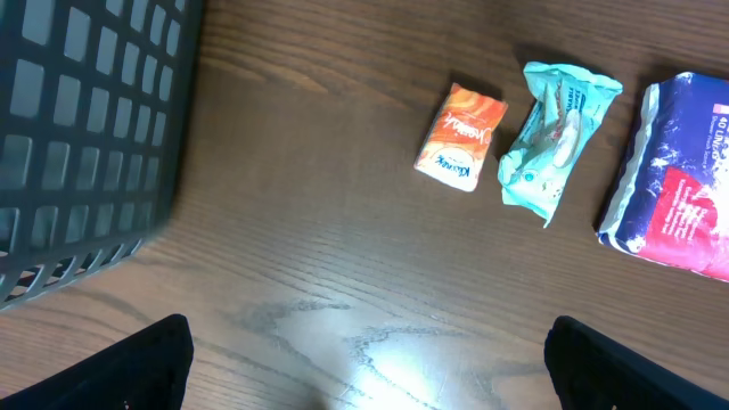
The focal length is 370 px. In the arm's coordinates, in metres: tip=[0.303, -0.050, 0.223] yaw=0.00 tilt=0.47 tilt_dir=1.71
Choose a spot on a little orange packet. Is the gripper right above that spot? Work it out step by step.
Little orange packet: at (451, 157)
Spot straight below the gripper: (384, 246)
Offset right in the picture ~ 0.052 m
Offset up in the picture ~ 0.073 m
Picture right, in the arm's axes = (cos(yaw), sin(yaw)) = (cos(0.00), sin(0.00)) = (1.000, 0.000)
Picture up, in the arm's axes = (-sin(yaw), cos(yaw)) = (0.000, 1.000)
Move = offset right * picture right + offset up * picture up = 0.052 * (1.000, 0.000) + 0.073 * (0.000, 1.000) = (0.052, 0.073) m
Goal = tip + move = (0.303, -0.050) + (0.052, 0.073) = (0.355, 0.023) m
Distance to move = sqrt(0.052**2 + 0.073**2) = 0.090 m
Lined up (within 0.02 m)? 0.090 >= 0.02, so no
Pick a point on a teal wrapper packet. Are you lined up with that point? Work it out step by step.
Teal wrapper packet: at (575, 95)
Spot straight below the gripper: (384, 246)
Offset right in the picture ~ 0.141 m
Offset up in the picture ~ 0.118 m
Picture right, in the arm's axes = (cos(yaw), sin(yaw)) = (cos(0.00), sin(0.00)) = (1.000, 0.000)
Picture up, in the arm's axes = (-sin(yaw), cos(yaw)) = (0.000, 1.000)
Move = offset right * picture right + offset up * picture up = 0.141 * (1.000, 0.000) + 0.118 * (0.000, 1.000) = (0.141, 0.118) m
Goal = tip + move = (0.303, -0.050) + (0.141, 0.118) = (0.444, 0.068) m
Distance to move = sqrt(0.141**2 + 0.118**2) = 0.184 m
Lined up (within 0.02 m)? 0.184 >= 0.02, so no
